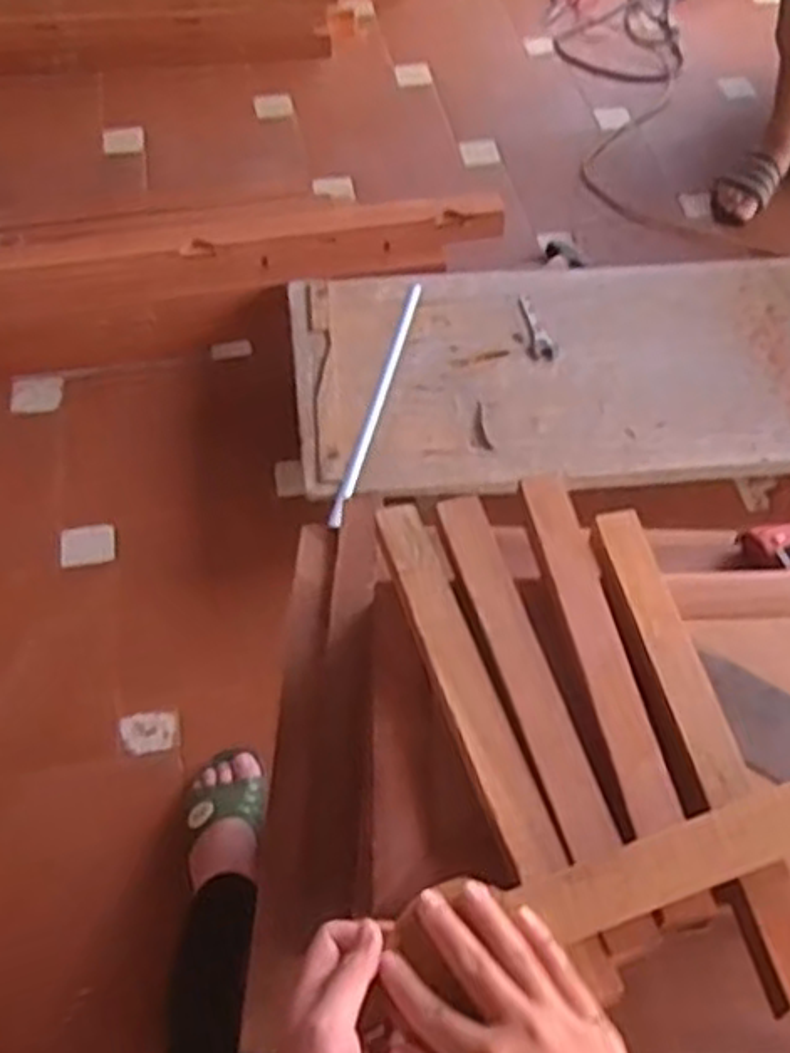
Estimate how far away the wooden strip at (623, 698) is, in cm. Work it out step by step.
Edge pixels: (535, 476), (687, 925)
Physical span: about 31.2 cm
Span in the image = sqrt((687 - 535)^2 + (925 - 476)^2) = 474 px
Focal length: about 1030 px
Distance from the camera = focal length * physical span / span in the image = 1030 * 31.2 / 474 = 67.8 cm
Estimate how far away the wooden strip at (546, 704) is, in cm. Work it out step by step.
Edge pixels: (454, 497), (637, 954)
Physical span: about 31.7 cm
Span in the image = sqrt((637 - 454)^2 + (954 - 497)^2) = 492 px
Distance from the camera = focal length * physical span / span in the image = 1030 * 31.7 / 492 = 66.4 cm
